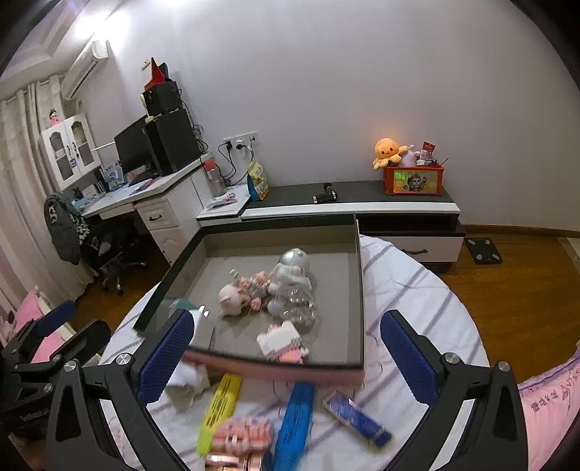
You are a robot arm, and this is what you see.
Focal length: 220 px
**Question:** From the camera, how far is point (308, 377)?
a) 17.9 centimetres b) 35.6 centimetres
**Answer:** a) 17.9 centimetres

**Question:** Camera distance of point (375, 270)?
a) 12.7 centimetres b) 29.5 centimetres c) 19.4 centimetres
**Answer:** b) 29.5 centimetres

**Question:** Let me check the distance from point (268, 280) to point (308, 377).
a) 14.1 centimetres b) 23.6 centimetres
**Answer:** a) 14.1 centimetres

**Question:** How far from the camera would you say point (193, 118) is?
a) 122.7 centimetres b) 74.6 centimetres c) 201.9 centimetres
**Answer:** a) 122.7 centimetres

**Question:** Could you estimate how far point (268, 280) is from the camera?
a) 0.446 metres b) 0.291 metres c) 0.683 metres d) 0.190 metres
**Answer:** b) 0.291 metres

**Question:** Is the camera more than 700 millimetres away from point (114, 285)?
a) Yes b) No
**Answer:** a) Yes

